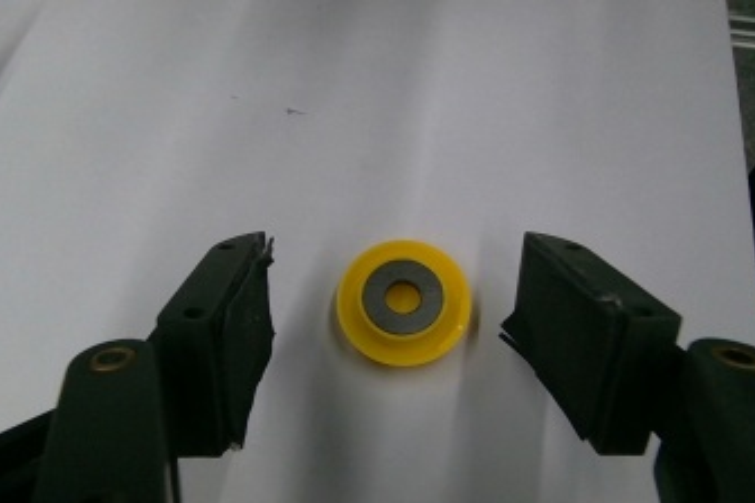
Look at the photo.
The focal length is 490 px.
Looking at the small round yellow plastic disc, how wide is it?
[A] 6.2 centimeters [B] 2.9 centimeters
[B] 2.9 centimeters
How far is the small round yellow plastic disc from me, looking through this camera?
[A] 10.4 centimeters [B] 19.3 centimeters
[A] 10.4 centimeters
